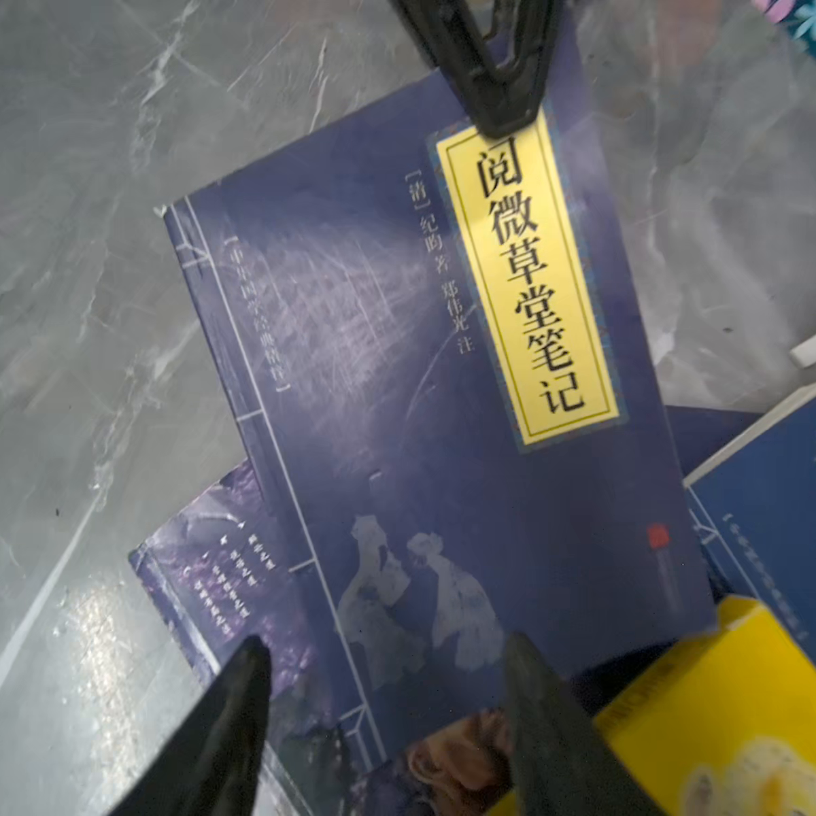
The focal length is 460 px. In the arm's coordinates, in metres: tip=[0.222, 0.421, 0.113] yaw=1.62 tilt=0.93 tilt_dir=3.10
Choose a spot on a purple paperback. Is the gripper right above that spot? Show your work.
Purple paperback: at (219, 570)
Spot straight below the gripper: (353, 646)
Gap right in the image ≈ -0.050 m
Gap up in the image ≈ 0.023 m
Image right, in the arm's axes = (cos(yaw), sin(yaw)) = (cos(1.62), sin(1.62)) = (-0.049, 0.999)
Image up, in the arm's axes = (-sin(yaw), cos(yaw)) = (-0.999, -0.049)
Move = gap right * image right + gap up * image up = -0.050 * (-0.049, 0.999) + 0.023 * (-0.999, -0.049) = (-0.021, -0.051) m
New position = tip + move = (0.222, 0.421) + (-0.021, -0.051) = (0.201, 0.370) m
Distance to move = sqrt((-0.021)^2 + (-0.051)^2) = 0.055 m
Lined up (within 0.02 m)? 0.055 >= 0.02, so no
